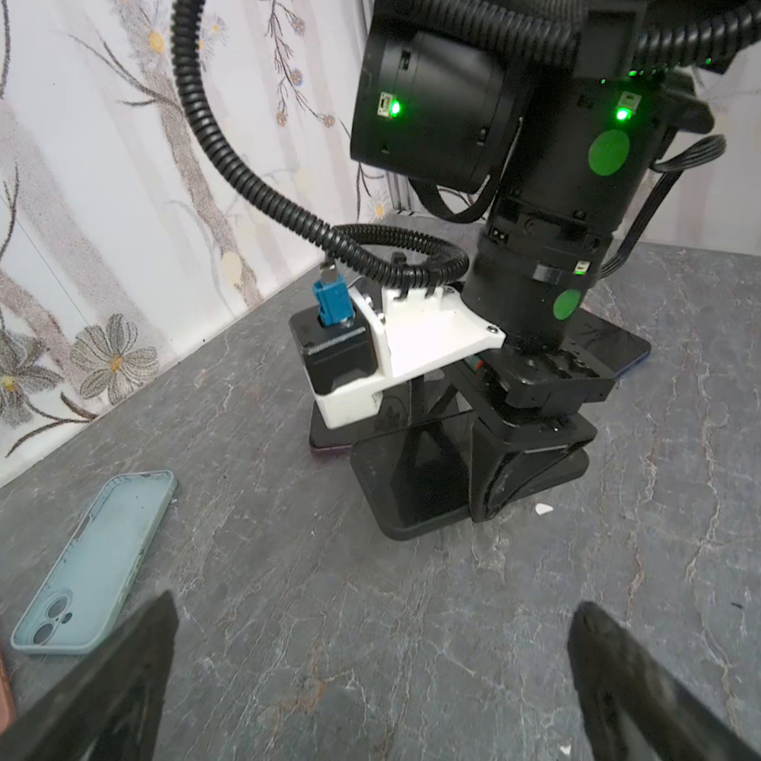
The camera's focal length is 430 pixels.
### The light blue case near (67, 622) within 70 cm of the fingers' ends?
Yes.

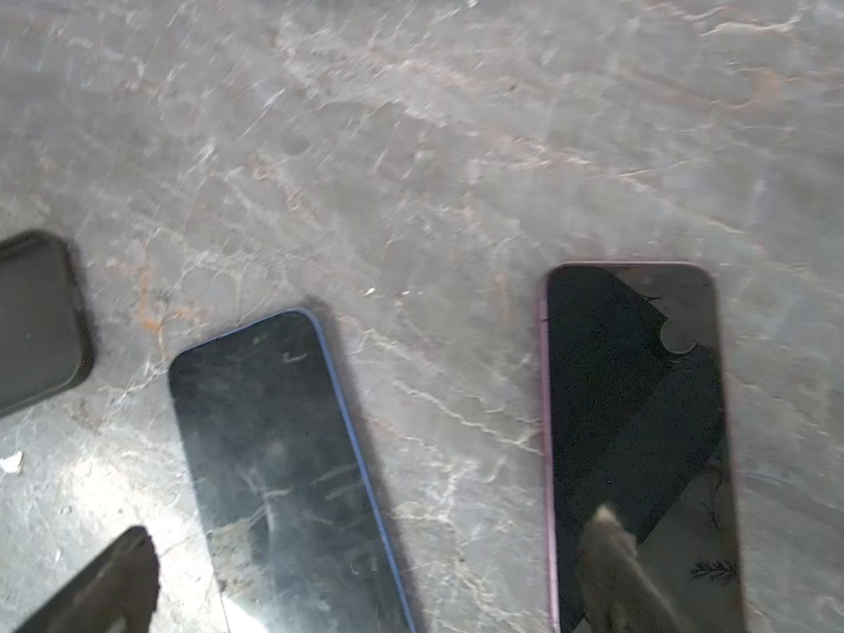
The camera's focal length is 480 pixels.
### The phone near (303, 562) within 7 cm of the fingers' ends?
No.

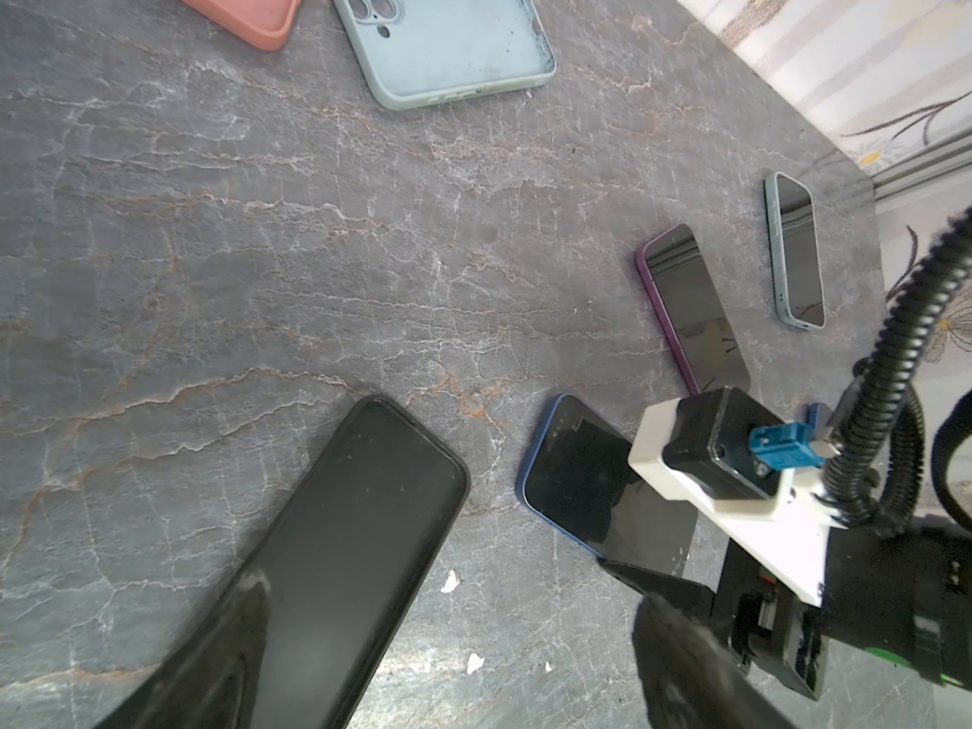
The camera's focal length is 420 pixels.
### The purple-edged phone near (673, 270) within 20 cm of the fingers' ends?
No.

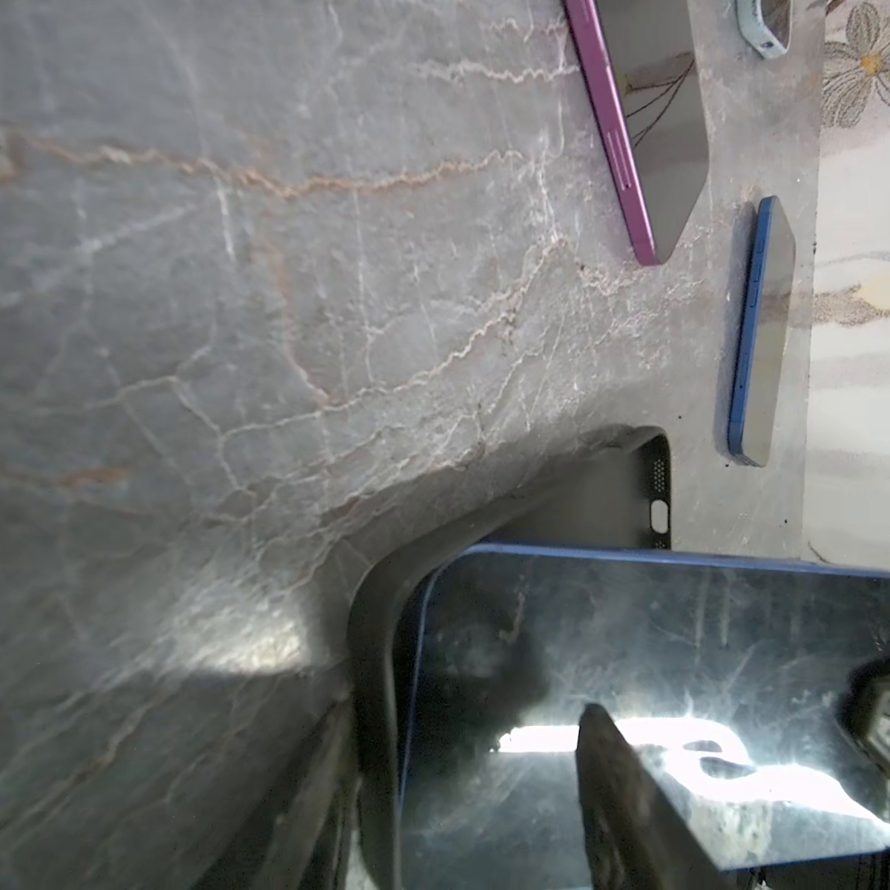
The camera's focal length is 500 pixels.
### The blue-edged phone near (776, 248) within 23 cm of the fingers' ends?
No.

